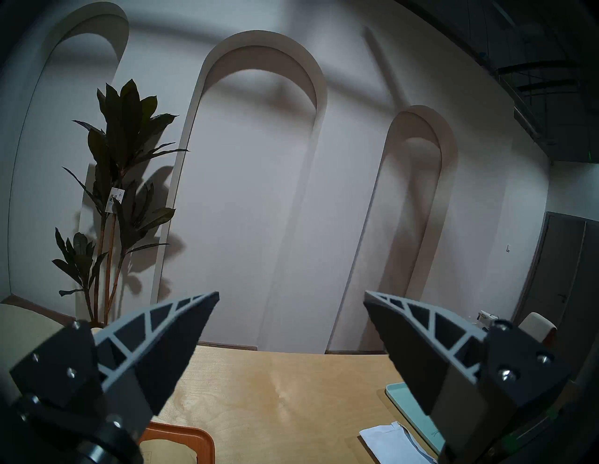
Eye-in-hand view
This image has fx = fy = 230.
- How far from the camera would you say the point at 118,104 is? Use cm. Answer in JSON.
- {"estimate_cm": 81}
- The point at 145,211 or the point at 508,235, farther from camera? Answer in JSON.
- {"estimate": "point at 508,235"}
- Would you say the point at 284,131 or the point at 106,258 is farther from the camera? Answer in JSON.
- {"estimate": "point at 284,131"}
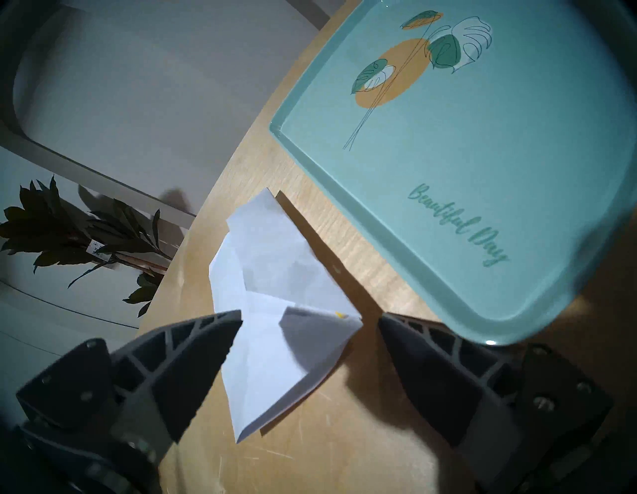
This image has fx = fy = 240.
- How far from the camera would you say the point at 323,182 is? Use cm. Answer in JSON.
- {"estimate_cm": 18}
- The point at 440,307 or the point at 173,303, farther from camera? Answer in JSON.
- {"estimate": "point at 173,303"}
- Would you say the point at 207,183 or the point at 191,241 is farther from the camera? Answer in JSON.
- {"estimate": "point at 207,183"}
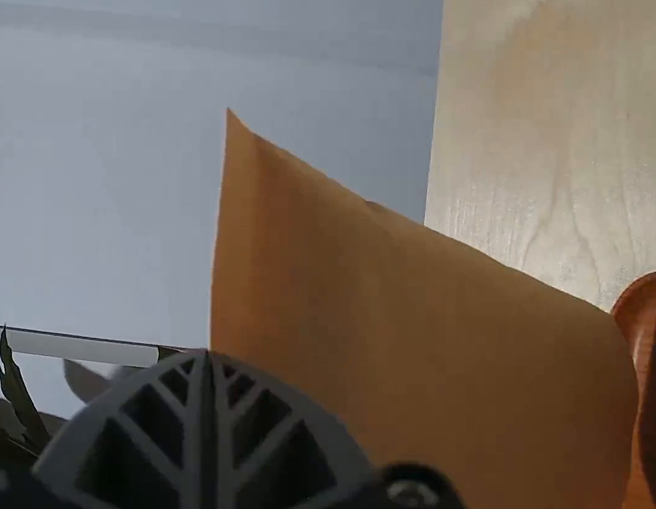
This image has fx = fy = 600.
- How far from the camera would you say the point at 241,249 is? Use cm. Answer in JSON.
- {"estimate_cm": 13}
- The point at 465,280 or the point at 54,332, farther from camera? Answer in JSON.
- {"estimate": "point at 54,332"}
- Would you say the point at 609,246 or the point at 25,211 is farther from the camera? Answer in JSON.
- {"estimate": "point at 25,211"}
